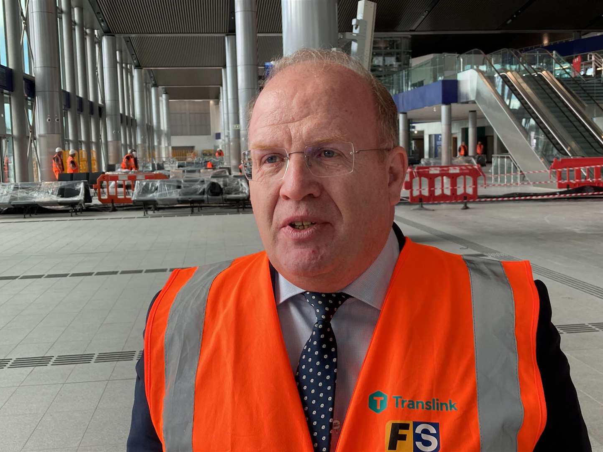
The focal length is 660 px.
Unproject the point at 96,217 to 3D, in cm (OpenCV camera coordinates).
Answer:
(-451, -18, 1465)

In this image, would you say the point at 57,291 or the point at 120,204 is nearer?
the point at 57,291

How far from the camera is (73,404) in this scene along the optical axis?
3.61m

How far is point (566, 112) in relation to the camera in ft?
68.2

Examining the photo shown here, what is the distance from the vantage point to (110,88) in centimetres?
3636

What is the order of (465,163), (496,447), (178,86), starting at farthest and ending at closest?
1. (178,86)
2. (465,163)
3. (496,447)

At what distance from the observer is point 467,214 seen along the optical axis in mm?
12907

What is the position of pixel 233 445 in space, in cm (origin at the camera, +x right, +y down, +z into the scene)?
(-13, 40, 122)

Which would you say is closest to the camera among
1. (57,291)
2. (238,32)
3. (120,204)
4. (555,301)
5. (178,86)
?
(555,301)

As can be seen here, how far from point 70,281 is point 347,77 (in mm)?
6509

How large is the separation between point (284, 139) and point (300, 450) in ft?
1.87

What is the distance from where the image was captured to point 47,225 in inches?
520

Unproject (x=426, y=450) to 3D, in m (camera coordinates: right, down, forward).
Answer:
(0.23, 0.40, 1.18)

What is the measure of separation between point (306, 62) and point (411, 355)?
1.97 feet

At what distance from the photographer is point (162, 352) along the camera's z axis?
1.35 m

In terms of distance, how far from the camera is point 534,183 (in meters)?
20.3

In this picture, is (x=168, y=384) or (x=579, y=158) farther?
(x=579, y=158)

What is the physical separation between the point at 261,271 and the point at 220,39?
3905cm

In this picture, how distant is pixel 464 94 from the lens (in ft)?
82.9

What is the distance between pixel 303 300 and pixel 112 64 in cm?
3666

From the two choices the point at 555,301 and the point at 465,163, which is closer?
the point at 555,301

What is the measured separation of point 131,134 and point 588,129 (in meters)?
34.9

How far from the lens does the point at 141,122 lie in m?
49.9
